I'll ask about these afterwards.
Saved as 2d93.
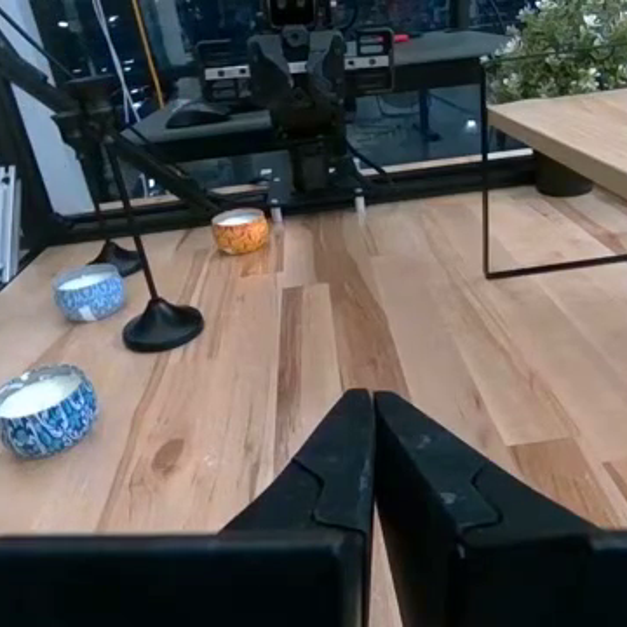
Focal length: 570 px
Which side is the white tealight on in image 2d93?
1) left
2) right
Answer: 1
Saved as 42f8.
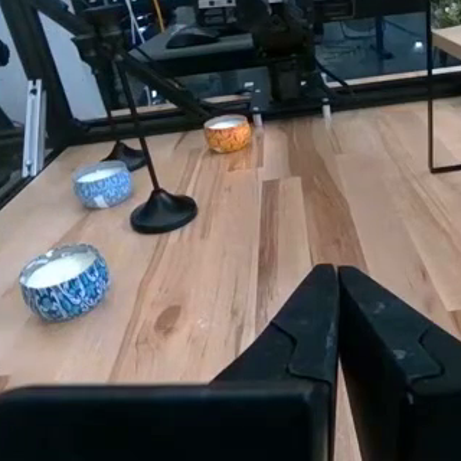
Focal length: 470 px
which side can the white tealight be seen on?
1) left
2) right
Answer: 1
